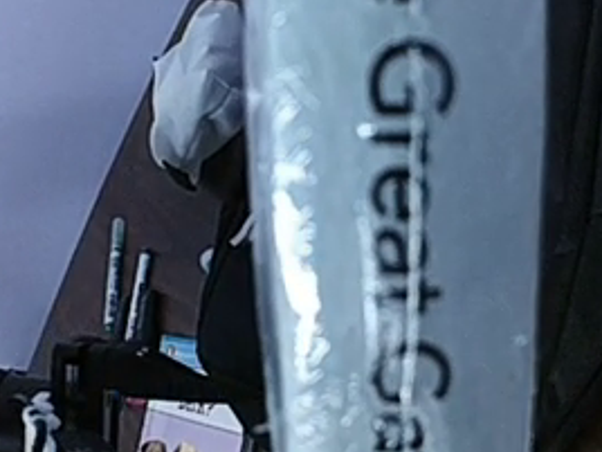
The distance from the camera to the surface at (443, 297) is 0.052 meters.
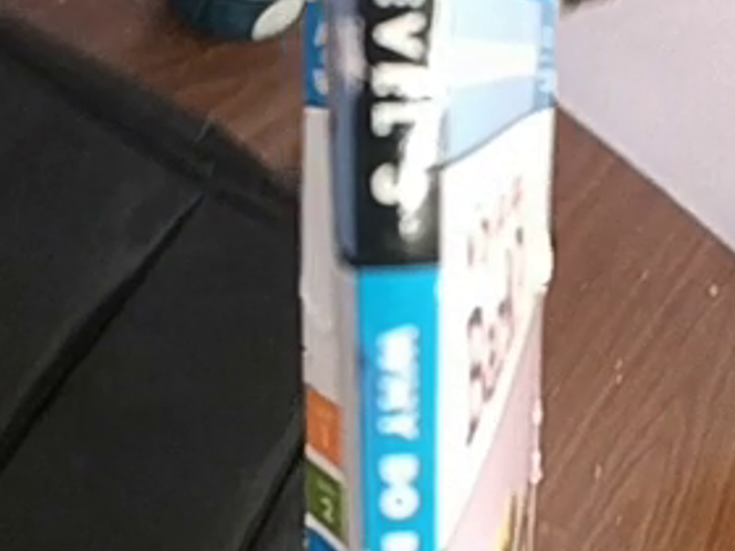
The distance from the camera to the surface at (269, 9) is 0.574 meters.
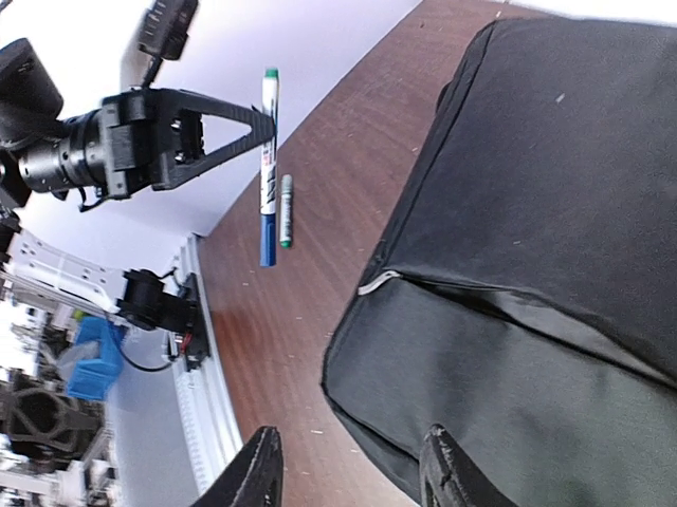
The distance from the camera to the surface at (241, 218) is 0.624 meters.
